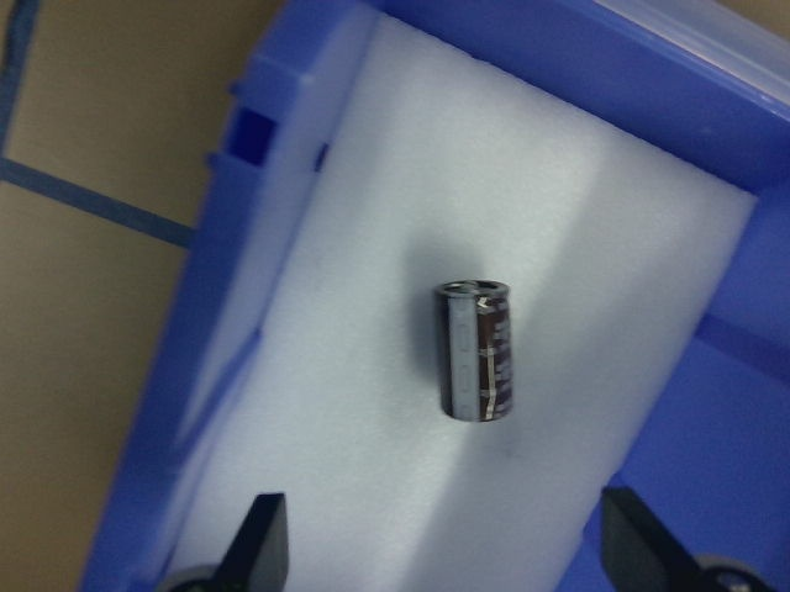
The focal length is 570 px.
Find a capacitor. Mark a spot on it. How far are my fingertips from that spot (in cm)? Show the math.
Where the fingertips would meet: at (441, 506), depth ≈ 16.0 cm
Capacitor: at (473, 308), depth ≈ 23.1 cm
Ahead = object depth − fingertip depth = 23.1 − 16.0 = 7.1 cm
Right of the fingertips ≈ 1.8 cm
Down from the fingertips ≈ -5.3 cm
Total distance = √(ahead² + right² + down²) = √(7.1² + 1.8² + (-5.3)²) = 9.0 cm
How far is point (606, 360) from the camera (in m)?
0.269
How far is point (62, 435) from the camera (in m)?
0.265
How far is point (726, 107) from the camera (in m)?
0.205
